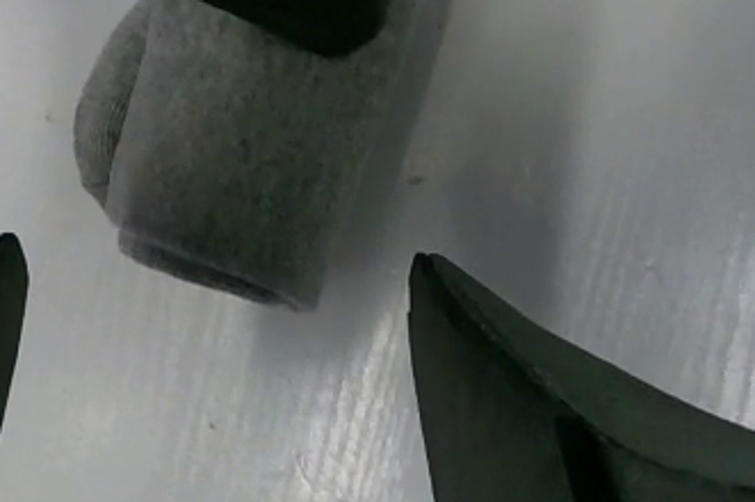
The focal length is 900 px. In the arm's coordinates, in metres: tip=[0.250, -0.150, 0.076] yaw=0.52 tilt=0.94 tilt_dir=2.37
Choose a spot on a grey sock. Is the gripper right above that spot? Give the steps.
Grey sock: at (222, 140)
Where the gripper would land: (272, 256)
Error right in the picture ≈ -0.009 m
Error up in the picture ≈ 0.022 m
Picture right, in the arm's axes = (cos(yaw), sin(yaw)) = (cos(0.52), sin(0.52)) = (0.868, 0.497)
Picture up, in the arm's axes = (-sin(yaw), cos(yaw)) = (-0.497, 0.868)
Move = error right × picture right + error up × picture up = -0.009 × (0.868, 0.497) + 0.022 × (-0.497, 0.868) = (-0.019, 0.015) m
Goal = tip + move = (0.250, -0.150) + (-0.019, 0.015) = (0.231, -0.135) m
Length of the move = √((-0.019)² + 0.015²) = 0.024 m
Lined up (within 0.02 m)? 0.024 ≥ 0.02, so no
